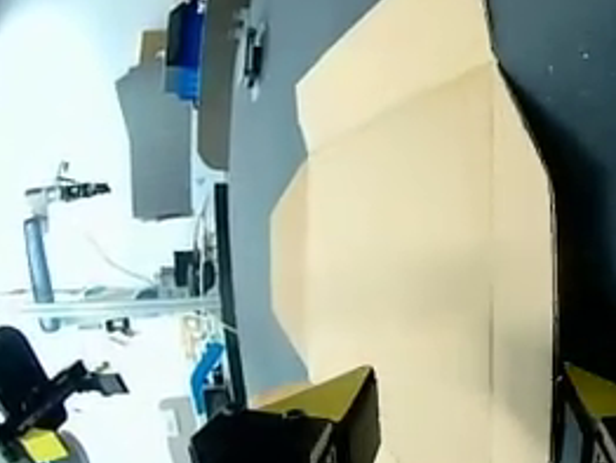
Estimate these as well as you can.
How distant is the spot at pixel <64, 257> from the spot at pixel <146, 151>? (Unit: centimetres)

Around 91.7 centimetres.

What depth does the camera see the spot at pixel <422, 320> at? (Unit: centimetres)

Estimated at 16.3 centimetres.

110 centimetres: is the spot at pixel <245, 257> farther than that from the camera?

no

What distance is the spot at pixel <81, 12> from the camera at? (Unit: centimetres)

I'd say 308.6 centimetres.

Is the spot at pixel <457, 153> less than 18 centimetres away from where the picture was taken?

yes

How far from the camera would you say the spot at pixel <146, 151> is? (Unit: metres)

Close to 3.068 metres.

